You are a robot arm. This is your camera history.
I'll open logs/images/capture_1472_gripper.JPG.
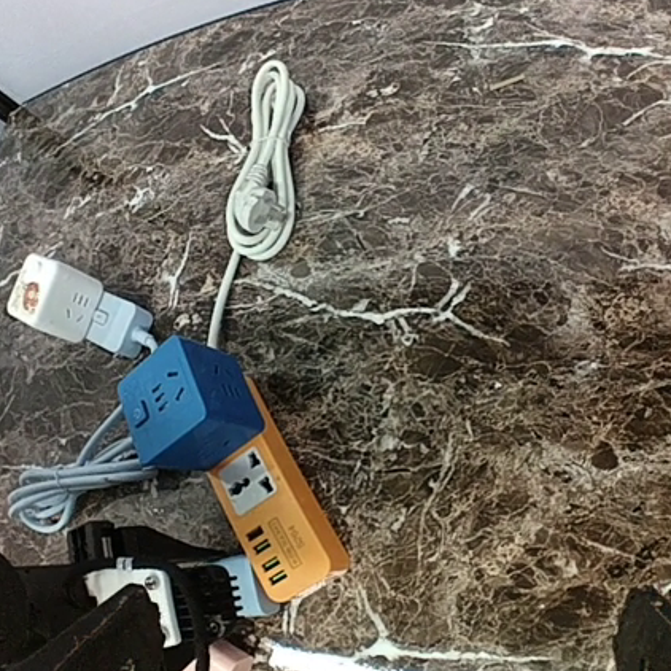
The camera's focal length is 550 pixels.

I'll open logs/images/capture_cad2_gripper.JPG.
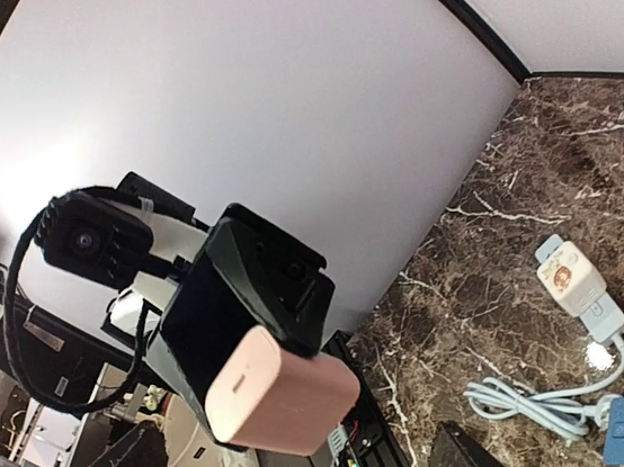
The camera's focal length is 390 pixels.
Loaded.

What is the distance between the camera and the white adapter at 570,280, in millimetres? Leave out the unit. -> 338
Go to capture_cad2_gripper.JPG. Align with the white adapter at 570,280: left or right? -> right
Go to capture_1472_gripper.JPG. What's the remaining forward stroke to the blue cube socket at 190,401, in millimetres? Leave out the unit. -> 184
